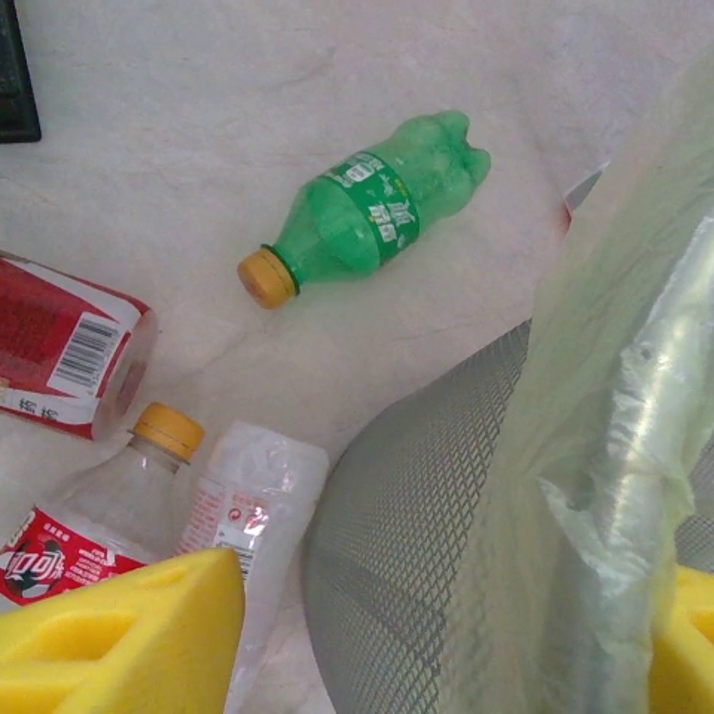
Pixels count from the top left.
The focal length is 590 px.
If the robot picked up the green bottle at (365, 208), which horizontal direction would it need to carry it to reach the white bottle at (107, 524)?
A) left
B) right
A)
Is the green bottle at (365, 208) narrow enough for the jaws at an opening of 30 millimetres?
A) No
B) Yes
A)
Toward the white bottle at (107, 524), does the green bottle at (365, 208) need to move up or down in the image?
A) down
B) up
A)
